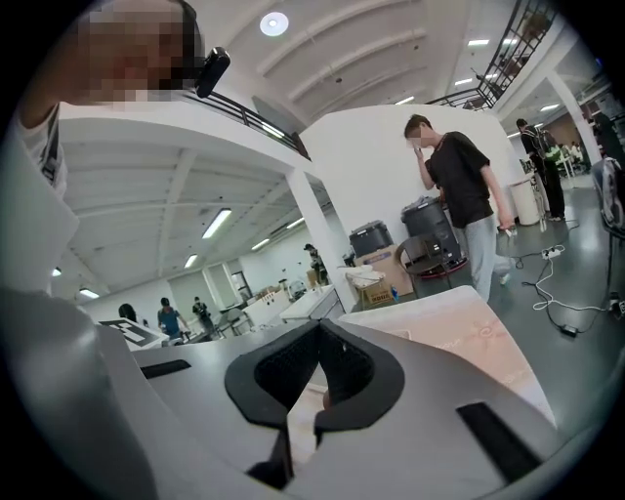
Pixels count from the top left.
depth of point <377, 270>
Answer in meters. 1.79 meters
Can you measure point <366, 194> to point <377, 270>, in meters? 1.41 meters
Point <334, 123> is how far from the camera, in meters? 2.43 meters
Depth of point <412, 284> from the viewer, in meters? 1.65 meters
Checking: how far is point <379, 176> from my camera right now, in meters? 2.31 meters
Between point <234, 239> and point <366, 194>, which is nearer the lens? point <366, 194>
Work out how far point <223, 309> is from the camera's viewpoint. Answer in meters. 4.45 meters
